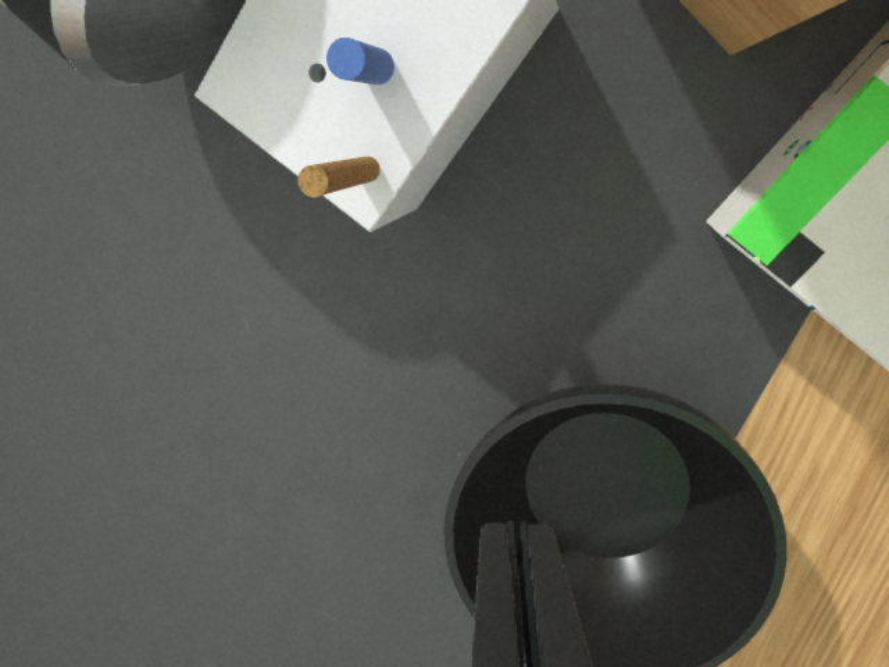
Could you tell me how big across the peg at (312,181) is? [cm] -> 0.6
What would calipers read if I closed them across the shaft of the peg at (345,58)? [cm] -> 0.8
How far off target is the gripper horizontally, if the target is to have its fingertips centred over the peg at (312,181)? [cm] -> 6.9
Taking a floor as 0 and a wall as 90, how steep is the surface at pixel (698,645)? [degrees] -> 81
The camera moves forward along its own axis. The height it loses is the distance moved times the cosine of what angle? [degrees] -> 20
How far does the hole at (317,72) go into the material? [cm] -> 0.8
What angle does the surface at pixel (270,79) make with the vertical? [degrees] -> 90
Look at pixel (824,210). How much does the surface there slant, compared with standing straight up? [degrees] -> 90
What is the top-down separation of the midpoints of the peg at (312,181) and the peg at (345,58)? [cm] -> 2.4
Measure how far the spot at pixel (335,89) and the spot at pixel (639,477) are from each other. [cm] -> 14.9
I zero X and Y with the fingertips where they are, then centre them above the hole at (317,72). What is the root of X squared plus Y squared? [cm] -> 9.3
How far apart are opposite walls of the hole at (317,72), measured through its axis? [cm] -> 0.4
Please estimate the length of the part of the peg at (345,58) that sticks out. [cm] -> 2.3
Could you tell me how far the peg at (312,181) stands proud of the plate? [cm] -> 3.7
